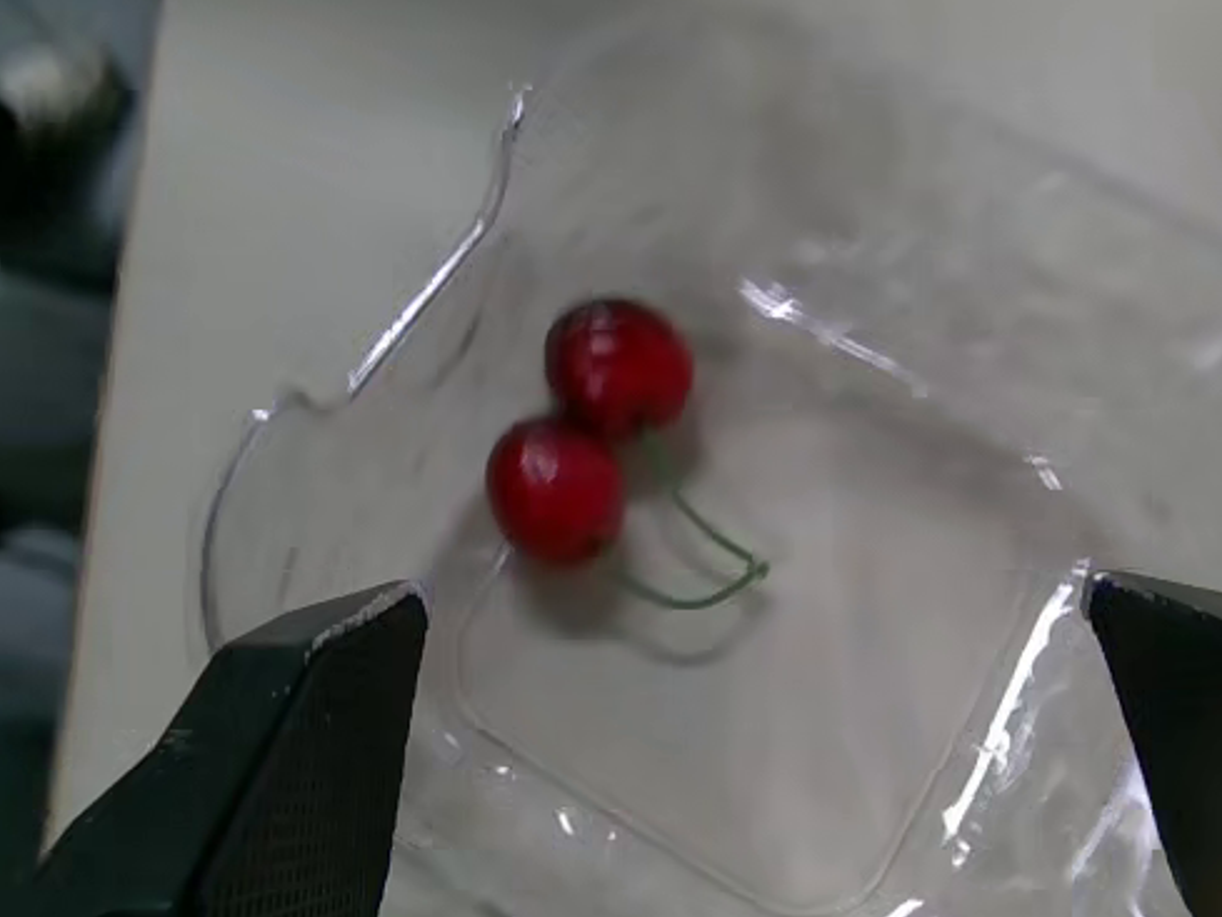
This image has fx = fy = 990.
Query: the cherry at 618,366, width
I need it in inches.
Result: 1.2
